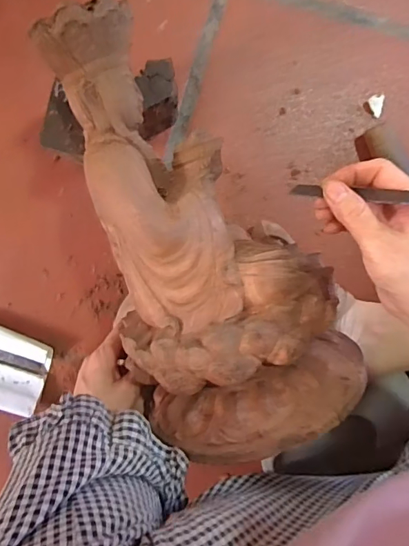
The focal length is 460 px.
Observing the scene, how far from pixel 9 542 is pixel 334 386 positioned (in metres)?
0.273

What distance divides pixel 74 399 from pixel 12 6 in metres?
0.486

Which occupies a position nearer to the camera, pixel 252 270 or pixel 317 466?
pixel 252 270

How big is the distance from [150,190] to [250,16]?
13.05 inches

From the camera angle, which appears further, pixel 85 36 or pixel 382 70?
pixel 382 70

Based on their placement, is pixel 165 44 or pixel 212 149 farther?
pixel 165 44

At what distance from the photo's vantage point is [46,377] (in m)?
0.582

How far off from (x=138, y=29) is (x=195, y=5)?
77mm

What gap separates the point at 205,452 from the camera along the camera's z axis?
38.4 cm

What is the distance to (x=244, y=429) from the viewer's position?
38.3 centimetres

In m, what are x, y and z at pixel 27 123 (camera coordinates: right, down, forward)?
(-0.223, -0.188, 0.554)

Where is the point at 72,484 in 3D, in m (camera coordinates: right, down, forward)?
(-0.088, 0.140, 0.299)

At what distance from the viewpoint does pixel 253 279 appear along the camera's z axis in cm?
35.8

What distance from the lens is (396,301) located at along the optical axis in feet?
1.116

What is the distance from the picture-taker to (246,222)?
58.0 cm

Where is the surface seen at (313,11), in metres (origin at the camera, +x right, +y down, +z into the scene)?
(0.131, -0.318, 0.558)

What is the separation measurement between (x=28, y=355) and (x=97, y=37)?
395 mm

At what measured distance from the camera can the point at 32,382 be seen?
579mm

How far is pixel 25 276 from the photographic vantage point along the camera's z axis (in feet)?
1.888

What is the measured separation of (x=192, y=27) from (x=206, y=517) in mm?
527

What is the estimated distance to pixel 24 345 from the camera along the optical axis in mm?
577
